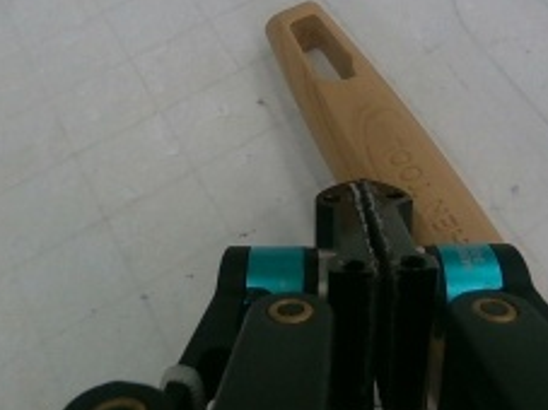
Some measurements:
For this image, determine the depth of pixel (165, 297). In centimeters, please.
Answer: Looks like 11.7 centimeters.
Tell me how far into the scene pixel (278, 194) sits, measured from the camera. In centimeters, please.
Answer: Around 12.3 centimeters.
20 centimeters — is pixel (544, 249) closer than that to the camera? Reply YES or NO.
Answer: YES
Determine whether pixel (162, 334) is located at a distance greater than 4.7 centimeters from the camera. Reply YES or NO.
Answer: YES
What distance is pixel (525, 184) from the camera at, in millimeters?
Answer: Around 118 millimeters.
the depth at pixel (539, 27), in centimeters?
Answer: Roughly 13.4 centimeters.
